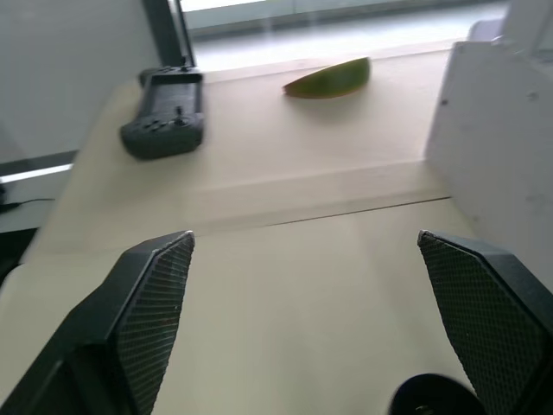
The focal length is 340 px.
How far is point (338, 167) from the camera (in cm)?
36.2
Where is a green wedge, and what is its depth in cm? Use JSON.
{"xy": [328, 77], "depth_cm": 46.7}
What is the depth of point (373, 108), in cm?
44.4
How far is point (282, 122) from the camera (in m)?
0.443
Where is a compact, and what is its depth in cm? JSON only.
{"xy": [431, 396], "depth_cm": 16.9}
